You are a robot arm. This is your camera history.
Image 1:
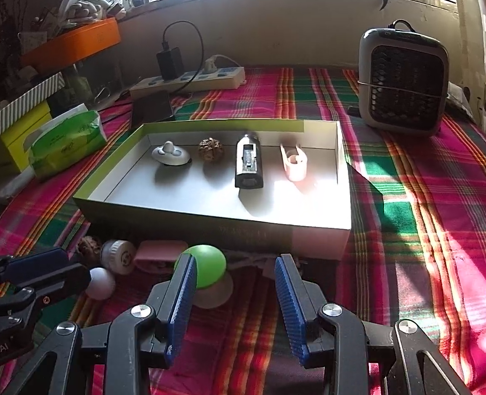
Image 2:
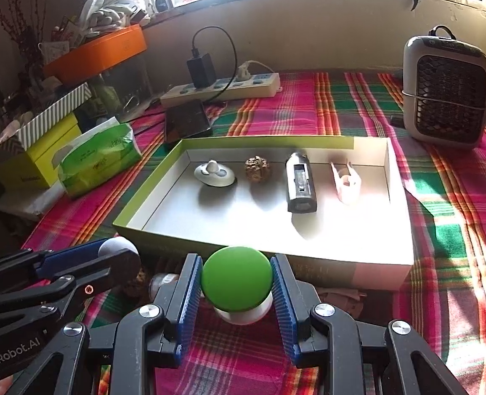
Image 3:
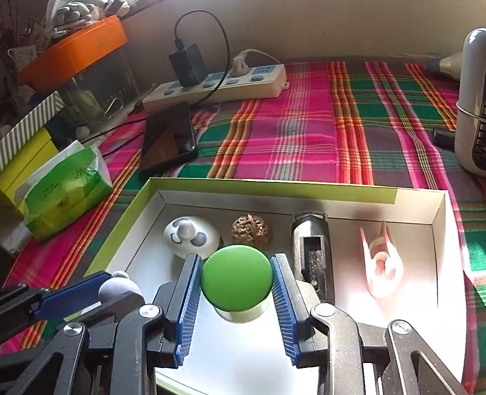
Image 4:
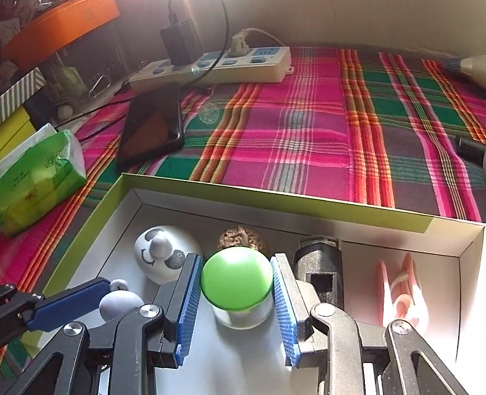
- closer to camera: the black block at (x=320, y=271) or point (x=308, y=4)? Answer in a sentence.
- The nearer one is the black block at (x=320, y=271).
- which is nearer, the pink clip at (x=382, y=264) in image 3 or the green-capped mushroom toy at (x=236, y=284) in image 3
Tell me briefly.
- The green-capped mushroom toy, I think.
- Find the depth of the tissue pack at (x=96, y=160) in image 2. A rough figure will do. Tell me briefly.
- About 338 mm from the camera.
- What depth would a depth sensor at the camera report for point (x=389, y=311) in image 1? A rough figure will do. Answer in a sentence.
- That's 141 mm.
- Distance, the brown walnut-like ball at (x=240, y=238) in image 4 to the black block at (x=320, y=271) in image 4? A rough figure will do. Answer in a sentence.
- My estimate is 47 mm.
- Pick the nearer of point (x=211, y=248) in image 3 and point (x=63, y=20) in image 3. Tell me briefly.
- Point (x=211, y=248) in image 3, by the look of it.
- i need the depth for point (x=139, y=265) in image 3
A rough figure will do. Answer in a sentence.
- It's about 203 mm away.
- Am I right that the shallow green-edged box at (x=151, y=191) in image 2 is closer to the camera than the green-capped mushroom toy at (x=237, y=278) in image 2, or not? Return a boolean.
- False
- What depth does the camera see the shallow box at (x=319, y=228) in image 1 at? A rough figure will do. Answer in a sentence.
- It's 156 mm away.
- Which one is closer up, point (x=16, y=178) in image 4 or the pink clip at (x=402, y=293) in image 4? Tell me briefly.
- Should be the pink clip at (x=402, y=293) in image 4.
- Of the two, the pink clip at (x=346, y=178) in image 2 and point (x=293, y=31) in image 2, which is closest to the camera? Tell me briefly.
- The pink clip at (x=346, y=178) in image 2, I think.
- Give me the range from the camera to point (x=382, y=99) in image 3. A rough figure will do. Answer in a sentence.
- It's about 288 mm away.
